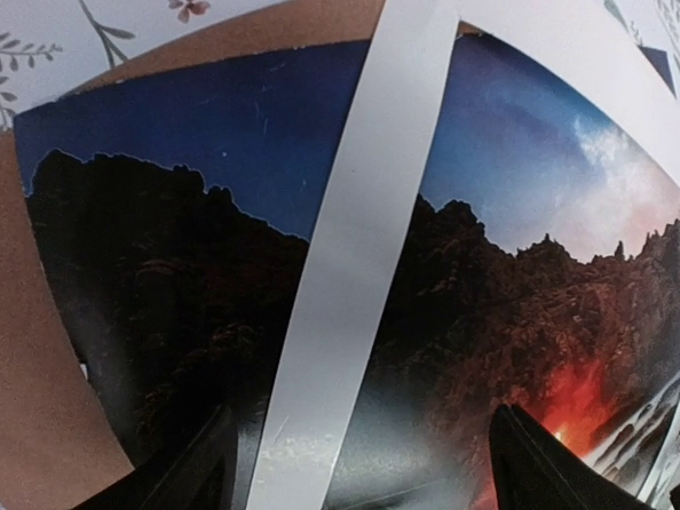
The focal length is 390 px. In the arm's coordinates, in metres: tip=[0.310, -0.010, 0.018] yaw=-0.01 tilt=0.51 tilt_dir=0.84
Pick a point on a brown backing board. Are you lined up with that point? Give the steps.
Brown backing board: at (46, 419)
Spot straight below the gripper: (344, 399)
Gap right in the picture ≈ -0.092 m
Gap up in the picture ≈ -0.002 m
Picture right, in the arm's axes = (cos(yaw), sin(yaw)) = (cos(-0.01), sin(-0.01)) = (1.000, -0.010)
Picture up, in the arm's axes = (-sin(yaw), cos(yaw)) = (0.010, 1.000)
Move = gap right · picture right + gap up · picture up = -0.092 · (1.000, -0.010) + (-0.002) · (0.010, 1.000) = (-0.092, -0.001) m
New position = tip + move = (0.310, -0.010) + (-0.092, -0.001) = (0.218, -0.011) m
Length of the move = √((-0.092)² + (-0.001)²) = 0.092 m
Lined up (within 0.02 m)? 0.092 ≥ 0.02, so no
